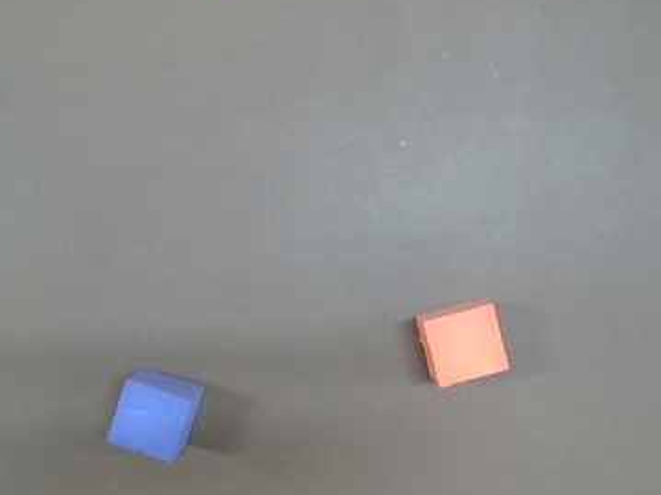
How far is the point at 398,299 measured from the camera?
2.157 ft

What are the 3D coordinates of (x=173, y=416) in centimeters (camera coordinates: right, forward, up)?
(-13.4, 60.5, -14.6)

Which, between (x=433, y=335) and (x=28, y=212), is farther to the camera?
(x=28, y=212)

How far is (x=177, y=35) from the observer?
661mm

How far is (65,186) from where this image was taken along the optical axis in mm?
664

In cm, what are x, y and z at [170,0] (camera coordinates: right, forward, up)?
(-14.4, 66.1, 22.1)

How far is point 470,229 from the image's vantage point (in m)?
0.655

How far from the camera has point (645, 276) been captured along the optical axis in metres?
0.651

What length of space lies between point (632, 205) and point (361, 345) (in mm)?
280

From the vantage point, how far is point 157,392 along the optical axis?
605 millimetres

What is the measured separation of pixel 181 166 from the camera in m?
0.661

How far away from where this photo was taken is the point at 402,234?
657mm

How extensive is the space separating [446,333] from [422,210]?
122 millimetres

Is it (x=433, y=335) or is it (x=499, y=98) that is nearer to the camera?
(x=433, y=335)

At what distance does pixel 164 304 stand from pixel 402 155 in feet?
0.847

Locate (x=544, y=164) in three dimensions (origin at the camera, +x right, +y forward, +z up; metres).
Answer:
(0.195, 0.653, 0.075)

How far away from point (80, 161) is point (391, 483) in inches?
16.38

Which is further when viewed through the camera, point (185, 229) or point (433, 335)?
point (185, 229)

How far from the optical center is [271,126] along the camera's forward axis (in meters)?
0.659

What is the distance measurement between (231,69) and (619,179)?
1.207 feet

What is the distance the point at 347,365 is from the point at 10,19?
440 mm
